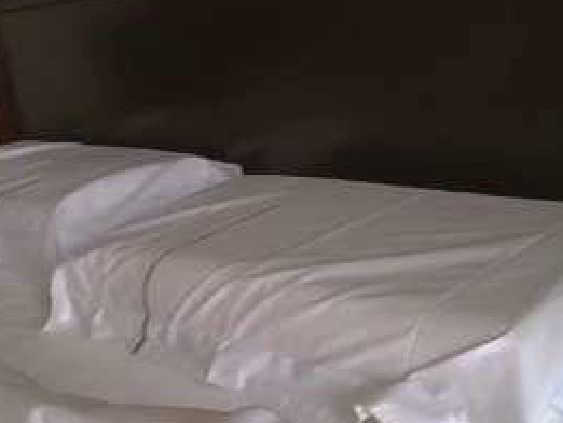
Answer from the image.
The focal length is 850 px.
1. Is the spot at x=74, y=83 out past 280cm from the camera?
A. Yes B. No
B
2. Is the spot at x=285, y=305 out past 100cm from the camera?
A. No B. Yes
A
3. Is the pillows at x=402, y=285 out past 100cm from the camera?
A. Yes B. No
B
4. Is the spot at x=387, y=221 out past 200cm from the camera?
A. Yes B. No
B
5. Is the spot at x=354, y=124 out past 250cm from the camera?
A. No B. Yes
A
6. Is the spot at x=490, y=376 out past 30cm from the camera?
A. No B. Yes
B
